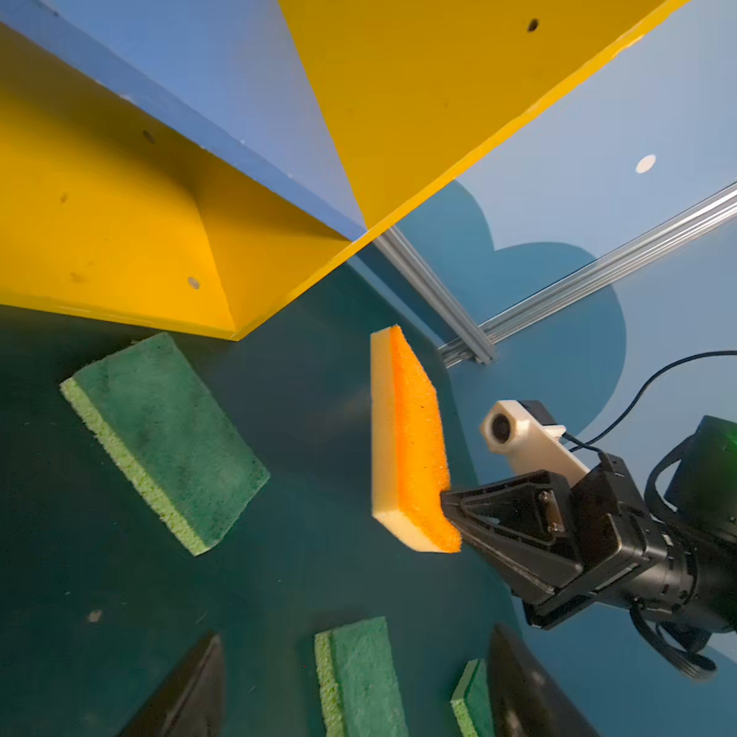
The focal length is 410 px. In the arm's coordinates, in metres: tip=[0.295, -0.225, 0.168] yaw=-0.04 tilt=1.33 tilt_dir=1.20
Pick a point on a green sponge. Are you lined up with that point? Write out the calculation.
Green sponge: pixel (141, 400)
Going straight down, the gripper lands at: (42, 712)
Gap right in the picture: about -0.016 m (as if seen from straight overhead; perspective puts the point's pixel right of the landing spot)
Gap up in the picture: about 0.132 m
Picture right, in the arm's axes = (cos(yaw), sin(yaw)) = (cos(-0.04), sin(-0.04)) = (0.999, -0.040)
Picture up, in the arm's axes = (-sin(yaw), cos(yaw)) = (0.040, 0.999)
Move = gap right * picture right + gap up * picture up = -0.016 * (0.999, -0.040) + 0.132 * (0.040, 0.999) = (-0.011, 0.133) m
Target = tip + move = (0.295, -0.225) + (-0.011, 0.133) = (0.284, -0.092) m
Distance to move = sqrt((-0.011)^2 + 0.133^2) = 0.133 m
Lined up (within 0.02 m)? 0.133 >= 0.02, so no
